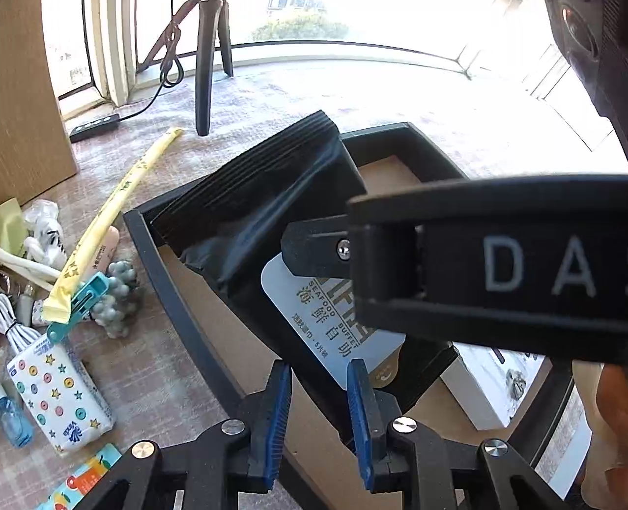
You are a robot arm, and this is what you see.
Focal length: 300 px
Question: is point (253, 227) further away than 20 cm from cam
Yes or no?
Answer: no

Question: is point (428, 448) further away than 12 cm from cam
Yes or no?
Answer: no

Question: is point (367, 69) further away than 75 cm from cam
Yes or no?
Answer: no

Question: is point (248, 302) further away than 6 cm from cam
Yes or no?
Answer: yes

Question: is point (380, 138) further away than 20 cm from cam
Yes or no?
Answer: yes

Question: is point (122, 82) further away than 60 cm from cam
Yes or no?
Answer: no

